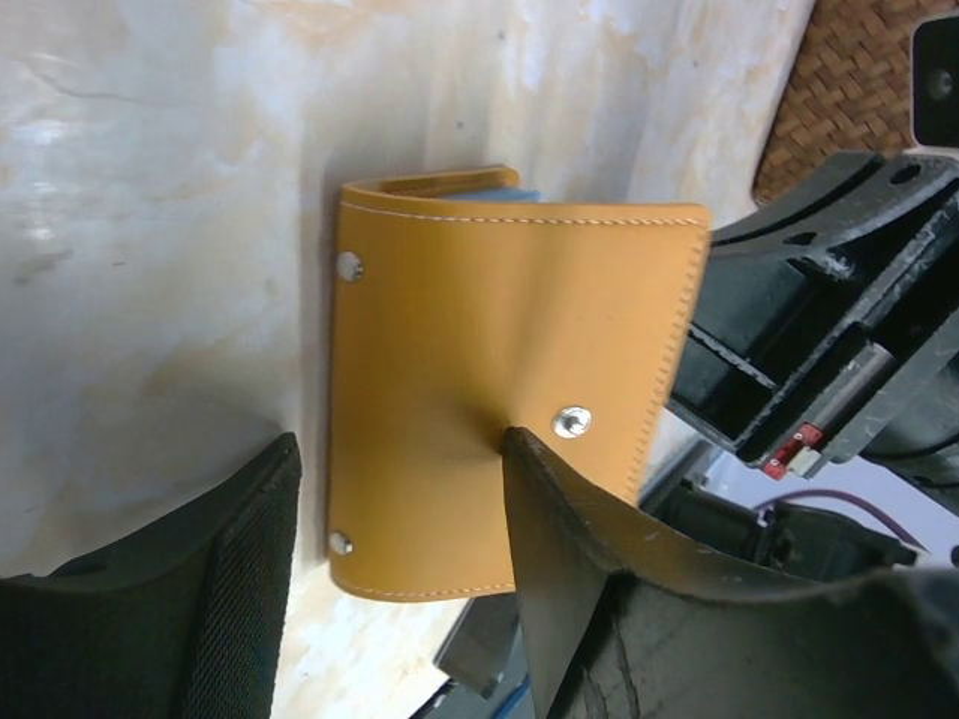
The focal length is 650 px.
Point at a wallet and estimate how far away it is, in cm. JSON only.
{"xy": [514, 303], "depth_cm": 13.4}
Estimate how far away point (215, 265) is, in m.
0.120
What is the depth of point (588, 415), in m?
0.151
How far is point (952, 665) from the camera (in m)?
0.031
